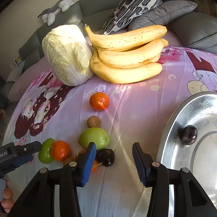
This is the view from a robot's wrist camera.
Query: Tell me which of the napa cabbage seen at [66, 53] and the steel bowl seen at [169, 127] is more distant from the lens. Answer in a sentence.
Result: From the camera's viewpoint, the farther of the napa cabbage seen at [66, 53] and the steel bowl seen at [169, 127] is the napa cabbage.
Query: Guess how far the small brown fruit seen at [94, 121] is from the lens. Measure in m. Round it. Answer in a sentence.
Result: The distance between the lens and the small brown fruit seen at [94, 121] is 0.17 m.
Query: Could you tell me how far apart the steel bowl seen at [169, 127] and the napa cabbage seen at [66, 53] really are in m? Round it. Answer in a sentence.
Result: distance from the steel bowl seen at [169, 127] to the napa cabbage seen at [66, 53] is roughly 0.22 m
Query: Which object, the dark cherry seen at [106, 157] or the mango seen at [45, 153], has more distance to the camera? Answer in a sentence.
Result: In terms of distance to the camera, between the dark cherry seen at [106, 157] and the mango seen at [45, 153] the larger belongs to the mango.
